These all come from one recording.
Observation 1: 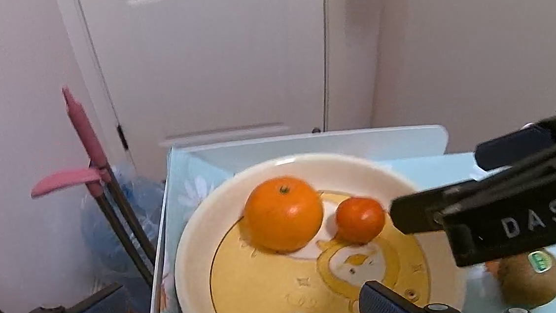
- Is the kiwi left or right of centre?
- right
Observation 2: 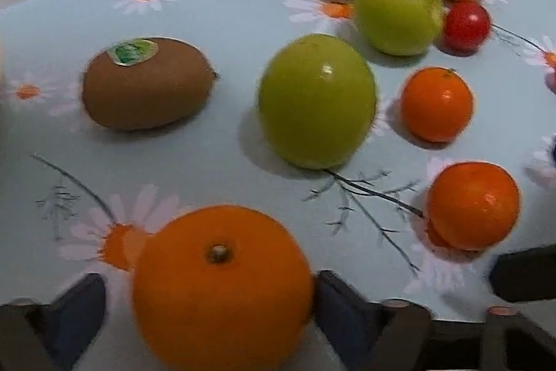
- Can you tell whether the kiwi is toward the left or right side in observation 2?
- left
